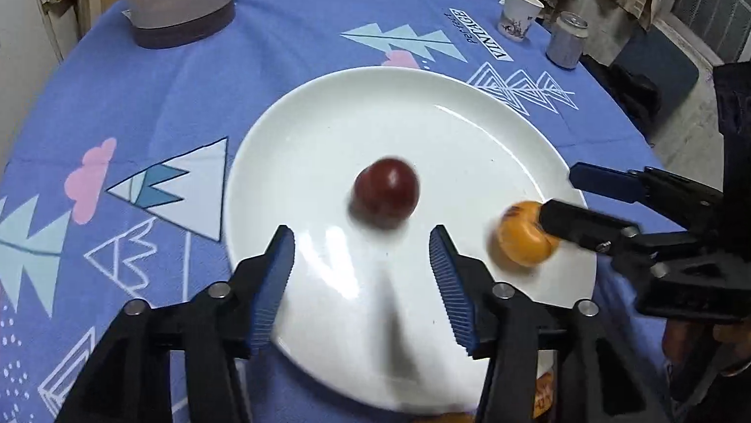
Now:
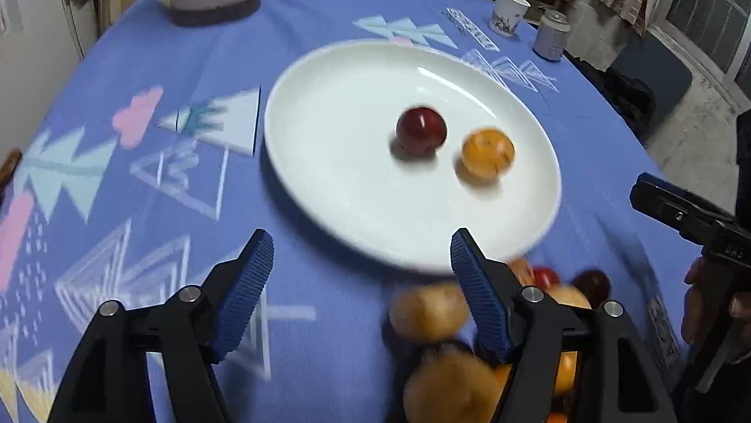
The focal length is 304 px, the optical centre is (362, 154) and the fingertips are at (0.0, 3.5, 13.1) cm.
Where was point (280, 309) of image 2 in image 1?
out of view
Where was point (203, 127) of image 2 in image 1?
[161, 196]
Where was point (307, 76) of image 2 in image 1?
[280, 127]
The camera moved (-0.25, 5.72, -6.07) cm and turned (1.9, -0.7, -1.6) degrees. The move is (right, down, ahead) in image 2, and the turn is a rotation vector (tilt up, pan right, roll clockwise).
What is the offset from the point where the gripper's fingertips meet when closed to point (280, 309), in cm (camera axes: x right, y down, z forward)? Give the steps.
In image 1: out of view, so can't triangulate
Depth by eye: about 15.8 cm
Right of the camera: about -4.9 cm
Down from the camera: about 9.1 cm
Offset = (right, down, depth) - fingertips = (-4.9, 9.1, 15.8) - (0.0, 3.5, 13.1) = (-4.9, 5.6, 2.7) cm
Between the fingers? no
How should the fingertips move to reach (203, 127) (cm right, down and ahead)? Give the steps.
In image 1: (161, 196)
Lens distortion: too large to triangulate
Depth by eye: about 24.6 cm
Right of the camera: about -14.3 cm
Down from the camera: about -2.5 cm
Offset = (right, down, depth) - fingertips = (-14.3, -2.5, 24.6) - (0.0, 3.5, 13.1) = (-14.3, -6.0, 11.5) cm
Between the fingers? no
